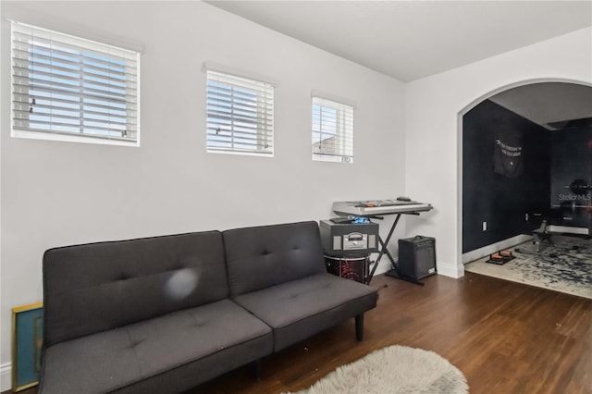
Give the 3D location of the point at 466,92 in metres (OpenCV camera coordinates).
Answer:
(2.10, -1.28, 3.60)

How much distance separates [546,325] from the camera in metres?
2.47

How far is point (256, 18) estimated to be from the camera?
2.57m

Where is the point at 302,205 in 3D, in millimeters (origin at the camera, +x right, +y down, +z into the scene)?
(62, 91, 3025)

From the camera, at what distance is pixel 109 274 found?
1743 mm

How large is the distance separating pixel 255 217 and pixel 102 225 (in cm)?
118

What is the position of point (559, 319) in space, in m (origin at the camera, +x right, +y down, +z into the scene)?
(2.31, 1.07, 2.56)

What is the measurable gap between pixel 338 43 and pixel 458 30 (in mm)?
1138

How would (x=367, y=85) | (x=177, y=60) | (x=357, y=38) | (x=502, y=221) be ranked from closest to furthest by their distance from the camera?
(x=177, y=60), (x=357, y=38), (x=367, y=85), (x=502, y=221)

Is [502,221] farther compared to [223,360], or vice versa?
[502,221]

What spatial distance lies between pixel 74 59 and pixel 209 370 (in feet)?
6.77

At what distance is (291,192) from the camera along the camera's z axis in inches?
116

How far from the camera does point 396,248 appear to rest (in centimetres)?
410

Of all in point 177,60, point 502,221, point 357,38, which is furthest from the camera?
point 502,221

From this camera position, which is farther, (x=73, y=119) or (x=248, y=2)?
(x=248, y=2)

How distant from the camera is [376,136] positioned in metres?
3.85

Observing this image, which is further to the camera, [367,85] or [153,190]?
[367,85]

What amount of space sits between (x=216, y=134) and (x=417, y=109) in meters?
2.98

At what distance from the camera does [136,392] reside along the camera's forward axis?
123 cm

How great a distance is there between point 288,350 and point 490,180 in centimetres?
439

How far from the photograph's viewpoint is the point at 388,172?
4012 millimetres

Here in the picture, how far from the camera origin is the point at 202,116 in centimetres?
237

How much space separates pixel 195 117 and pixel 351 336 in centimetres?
213
